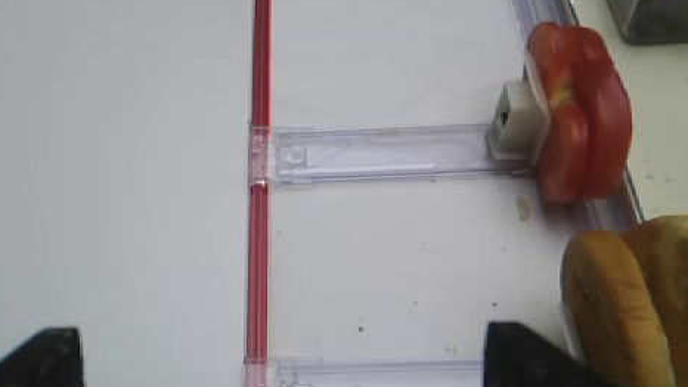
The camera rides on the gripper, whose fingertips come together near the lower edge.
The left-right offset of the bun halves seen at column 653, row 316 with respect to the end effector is 12.6cm to the right.
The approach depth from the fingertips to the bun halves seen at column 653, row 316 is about 11.1cm.
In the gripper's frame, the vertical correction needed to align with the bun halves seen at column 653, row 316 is 5.3cm down.
